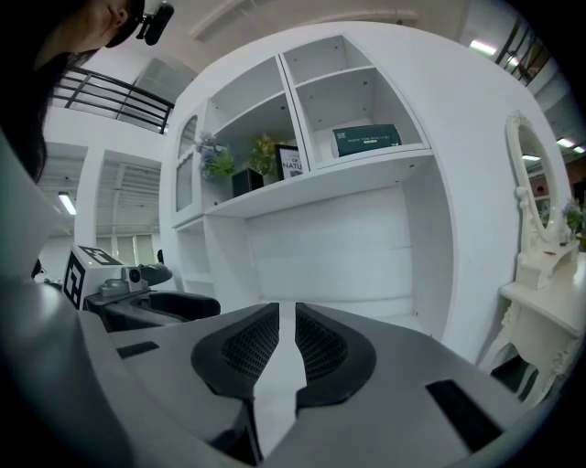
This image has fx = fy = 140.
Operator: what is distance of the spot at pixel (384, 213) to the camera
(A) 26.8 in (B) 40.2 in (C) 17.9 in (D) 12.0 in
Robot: C
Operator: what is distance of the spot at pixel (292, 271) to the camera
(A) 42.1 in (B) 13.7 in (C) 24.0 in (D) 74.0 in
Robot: C
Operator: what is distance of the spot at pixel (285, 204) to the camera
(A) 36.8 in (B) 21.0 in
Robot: B
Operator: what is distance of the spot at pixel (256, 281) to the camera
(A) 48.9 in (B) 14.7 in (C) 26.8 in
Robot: C
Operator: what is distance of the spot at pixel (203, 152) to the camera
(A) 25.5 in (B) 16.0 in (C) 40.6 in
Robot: B
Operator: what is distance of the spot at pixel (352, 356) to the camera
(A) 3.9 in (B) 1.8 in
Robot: B
